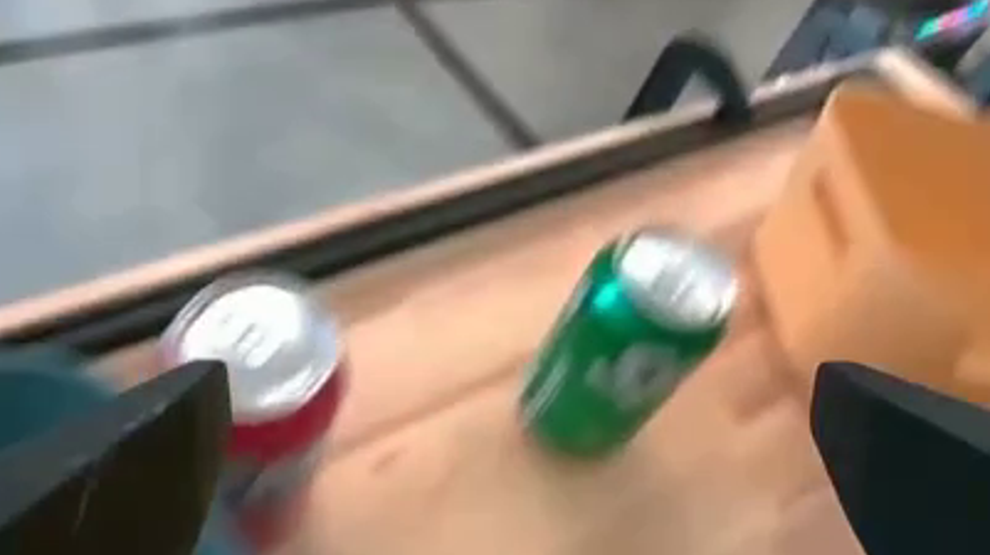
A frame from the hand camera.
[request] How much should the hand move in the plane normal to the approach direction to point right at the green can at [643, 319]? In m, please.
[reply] It's 0.065 meters to the right and 0.080 meters down in the gripper's frame.
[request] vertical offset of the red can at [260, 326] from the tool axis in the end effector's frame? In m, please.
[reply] In the gripper's frame, the vertical correction needed to align with the red can at [260, 326] is 0.057 meters down.
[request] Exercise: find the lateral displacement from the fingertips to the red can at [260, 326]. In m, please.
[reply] My estimate is 0.077 meters to the left.
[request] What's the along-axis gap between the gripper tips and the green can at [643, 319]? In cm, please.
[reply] 20.6 centimeters along the approach axis.
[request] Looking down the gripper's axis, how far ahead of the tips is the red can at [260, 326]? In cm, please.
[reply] That'd be 14.8 centimeters.
